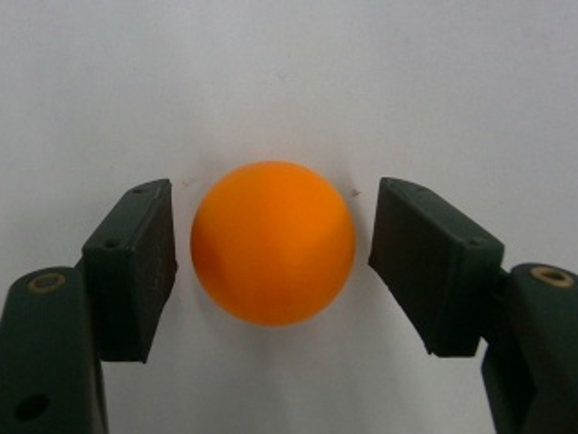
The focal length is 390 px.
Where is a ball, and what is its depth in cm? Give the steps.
Position in the image: (273, 243)
Opposite edges: (272, 161), (272, 326)
Size in pixels = 326 - 161 = 165 px
Actual size ~ 3.7 cm
Distance = focal length * actual size / size in pixels = 390 * 3.7 / 165 = 8.7 cm
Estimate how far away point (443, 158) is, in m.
0.12
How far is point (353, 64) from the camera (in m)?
0.12
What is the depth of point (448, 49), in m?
0.12
